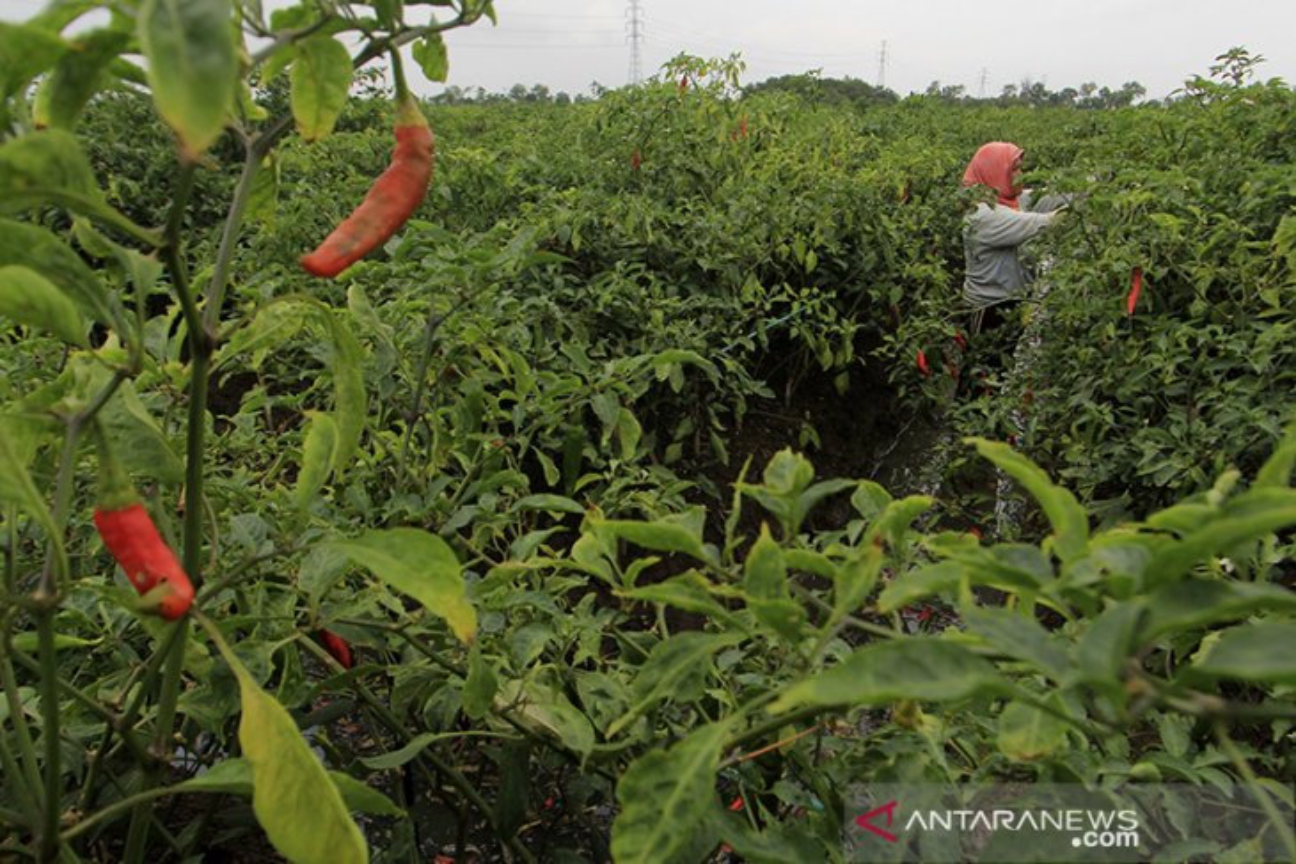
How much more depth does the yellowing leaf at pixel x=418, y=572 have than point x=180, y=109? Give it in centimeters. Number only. 11.4
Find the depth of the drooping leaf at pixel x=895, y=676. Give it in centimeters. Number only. 51.4
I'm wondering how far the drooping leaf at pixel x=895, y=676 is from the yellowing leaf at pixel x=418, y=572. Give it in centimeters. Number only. 22.0
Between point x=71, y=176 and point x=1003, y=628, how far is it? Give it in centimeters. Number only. 41.9
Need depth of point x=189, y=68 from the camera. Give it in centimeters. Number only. 50.0
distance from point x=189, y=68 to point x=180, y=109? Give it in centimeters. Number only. 1.6
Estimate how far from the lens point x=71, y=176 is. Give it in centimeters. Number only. 57.0
